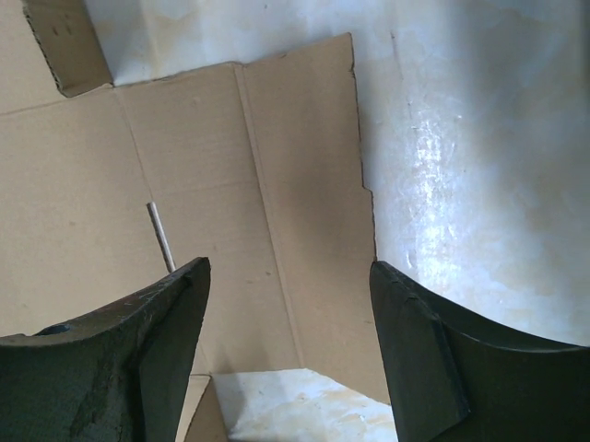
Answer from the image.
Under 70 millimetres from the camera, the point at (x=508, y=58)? No.
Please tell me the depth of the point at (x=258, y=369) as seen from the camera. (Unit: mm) 230 millimetres.
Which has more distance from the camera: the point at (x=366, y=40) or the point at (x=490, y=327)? The point at (x=366, y=40).
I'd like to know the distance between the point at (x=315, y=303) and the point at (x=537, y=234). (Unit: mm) 121 millimetres.
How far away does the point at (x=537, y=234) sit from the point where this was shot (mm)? 181 millimetres.
